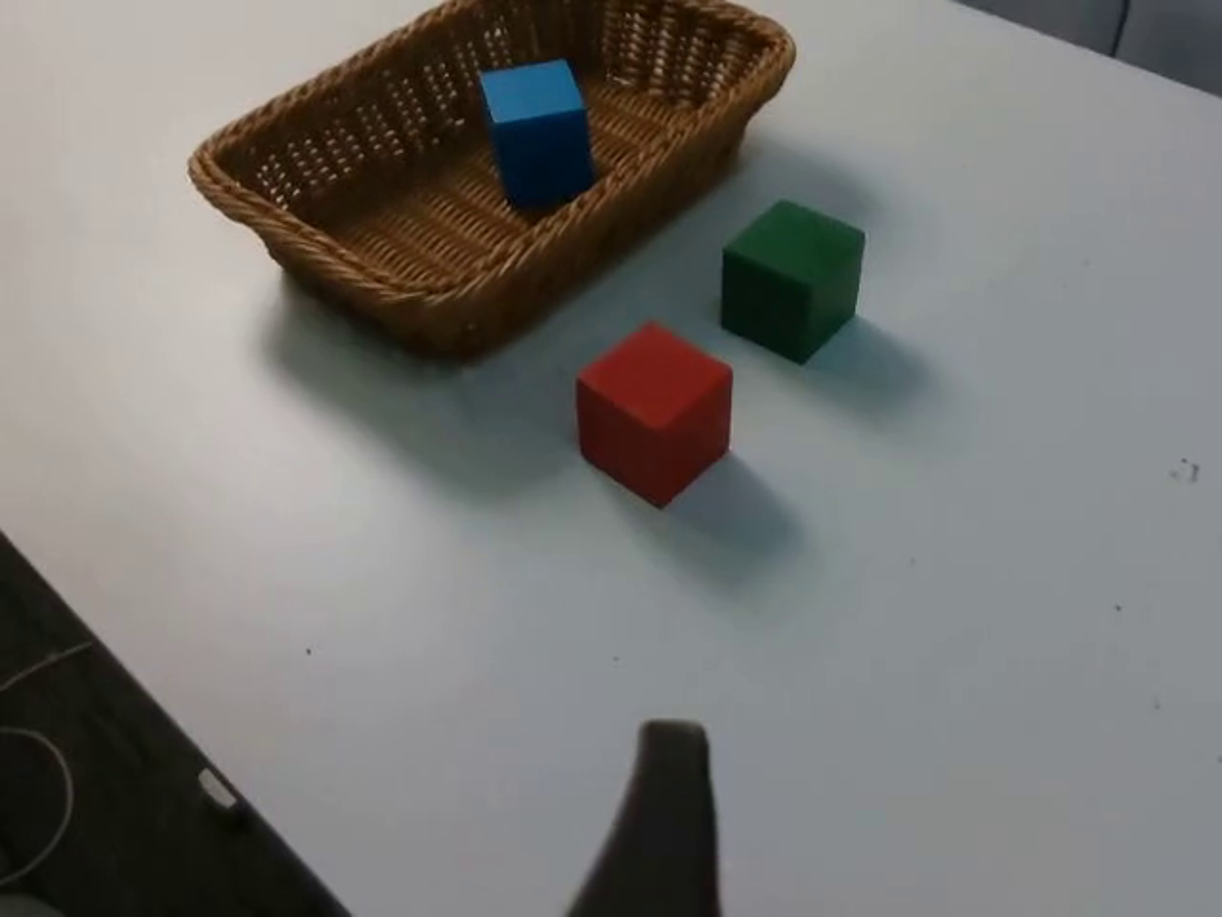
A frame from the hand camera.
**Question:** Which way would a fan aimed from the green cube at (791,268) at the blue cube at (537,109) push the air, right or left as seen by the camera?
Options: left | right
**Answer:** left

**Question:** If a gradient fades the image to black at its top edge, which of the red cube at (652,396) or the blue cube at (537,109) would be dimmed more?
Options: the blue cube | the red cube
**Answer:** the blue cube

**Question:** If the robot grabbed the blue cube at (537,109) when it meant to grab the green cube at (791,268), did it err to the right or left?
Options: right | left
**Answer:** left

